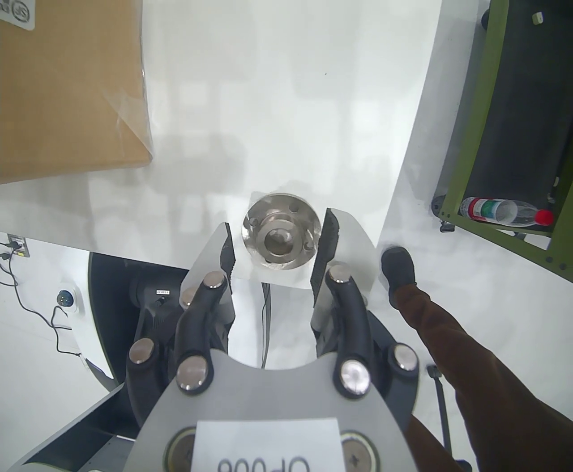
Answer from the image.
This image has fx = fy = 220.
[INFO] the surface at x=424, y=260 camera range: 75.7 centimetres
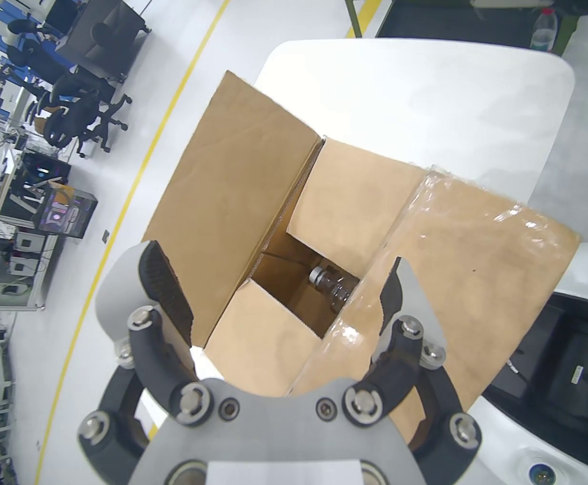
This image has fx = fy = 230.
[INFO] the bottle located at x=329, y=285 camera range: 35.1 centimetres
